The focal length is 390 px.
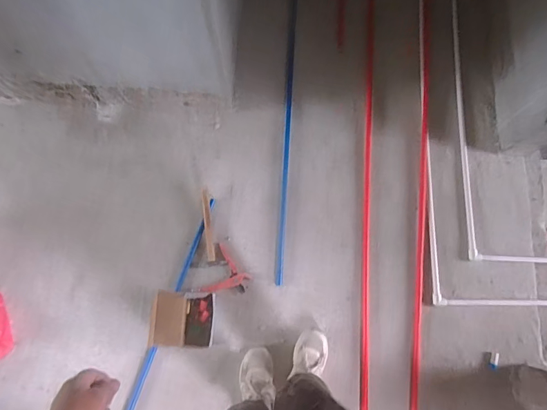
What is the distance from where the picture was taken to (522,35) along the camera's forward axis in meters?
1.473

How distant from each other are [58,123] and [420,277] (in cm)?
154.0

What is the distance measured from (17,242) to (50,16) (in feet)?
2.655

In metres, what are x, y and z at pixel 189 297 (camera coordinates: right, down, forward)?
(-0.294, 0.325, 1.353)

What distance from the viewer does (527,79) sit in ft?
4.656

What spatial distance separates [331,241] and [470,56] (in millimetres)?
1039

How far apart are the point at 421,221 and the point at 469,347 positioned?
47.1cm

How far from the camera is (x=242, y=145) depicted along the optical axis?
1571mm

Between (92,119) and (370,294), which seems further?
(92,119)

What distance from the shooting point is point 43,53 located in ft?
4.476

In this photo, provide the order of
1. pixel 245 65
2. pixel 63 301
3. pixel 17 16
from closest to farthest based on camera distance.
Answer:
pixel 17 16
pixel 63 301
pixel 245 65

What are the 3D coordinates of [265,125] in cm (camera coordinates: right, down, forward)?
(-3.2, -32.3, 156.6)

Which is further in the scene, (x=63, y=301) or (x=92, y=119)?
(x=92, y=119)

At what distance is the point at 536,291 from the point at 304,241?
880mm

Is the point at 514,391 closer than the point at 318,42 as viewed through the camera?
Yes

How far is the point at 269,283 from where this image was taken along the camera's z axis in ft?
4.642

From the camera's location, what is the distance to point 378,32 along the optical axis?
1605 mm

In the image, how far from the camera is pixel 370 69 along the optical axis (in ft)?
5.284

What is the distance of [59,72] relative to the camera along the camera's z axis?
56.37 inches

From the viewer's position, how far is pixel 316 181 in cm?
150.4

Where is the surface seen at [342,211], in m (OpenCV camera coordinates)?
(0.267, 0.025, 1.487)

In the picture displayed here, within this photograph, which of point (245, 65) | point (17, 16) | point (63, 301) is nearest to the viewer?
point (17, 16)

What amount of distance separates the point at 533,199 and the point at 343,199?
782mm
